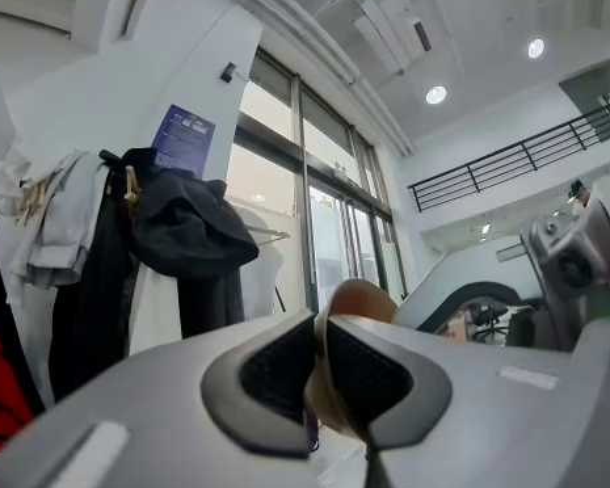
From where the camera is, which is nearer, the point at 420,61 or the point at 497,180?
the point at 420,61

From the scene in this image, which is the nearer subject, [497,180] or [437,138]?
[497,180]

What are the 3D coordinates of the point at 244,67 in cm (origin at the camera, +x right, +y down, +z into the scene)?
(-57.9, -158.1, 133.8)

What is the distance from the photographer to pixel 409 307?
0.106 m

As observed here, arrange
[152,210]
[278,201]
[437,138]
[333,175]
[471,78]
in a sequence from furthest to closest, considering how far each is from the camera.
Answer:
[437,138] → [471,78] → [333,175] → [278,201] → [152,210]

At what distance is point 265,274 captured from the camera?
33.27 inches

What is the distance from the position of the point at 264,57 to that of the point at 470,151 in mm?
5196

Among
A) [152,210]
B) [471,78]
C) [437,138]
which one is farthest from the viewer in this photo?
[437,138]

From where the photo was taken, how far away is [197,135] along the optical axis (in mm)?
959

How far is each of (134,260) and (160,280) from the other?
9.1cm

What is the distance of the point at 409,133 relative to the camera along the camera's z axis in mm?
4682

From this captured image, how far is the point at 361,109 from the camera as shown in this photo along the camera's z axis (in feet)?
11.574

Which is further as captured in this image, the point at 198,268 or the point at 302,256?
the point at 302,256

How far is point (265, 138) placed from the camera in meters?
1.747

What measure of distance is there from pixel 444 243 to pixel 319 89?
549.1 cm

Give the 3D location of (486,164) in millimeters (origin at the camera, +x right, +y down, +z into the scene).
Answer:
(4393, -1781, 3452)

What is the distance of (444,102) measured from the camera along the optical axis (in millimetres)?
3662

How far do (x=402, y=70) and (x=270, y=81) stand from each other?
3.121 m

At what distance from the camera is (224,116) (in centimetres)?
112.2

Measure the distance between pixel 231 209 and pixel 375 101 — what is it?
169.52 inches

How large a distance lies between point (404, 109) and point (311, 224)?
4568 mm

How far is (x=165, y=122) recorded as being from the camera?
0.827 meters

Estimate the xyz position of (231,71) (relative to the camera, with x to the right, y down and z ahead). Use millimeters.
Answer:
(-600, -1322, 1147)
